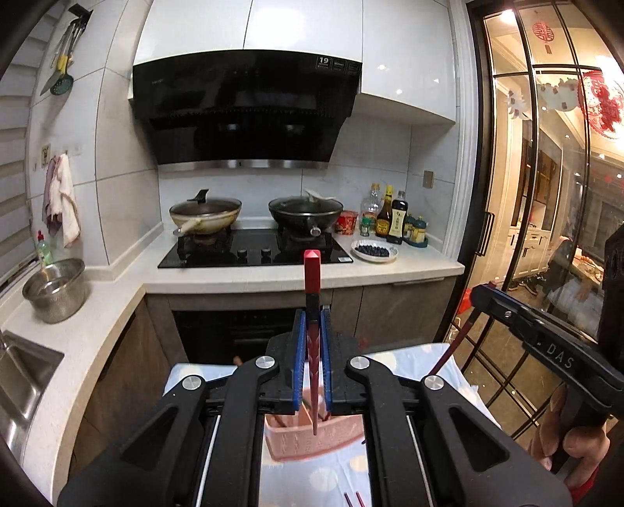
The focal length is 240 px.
Q: the depth at point (491,394) in inches? Leave out the unit.
A: 40.9
Q: the depth at point (251,340) in inches? Leave out the unit.
A: 33.9
Q: the depth at point (285,186) in inches? Leave out the unit.
A: 48.7
Q: the depth at point (126,222) in inches? Leave out the unit.
A: 29.5
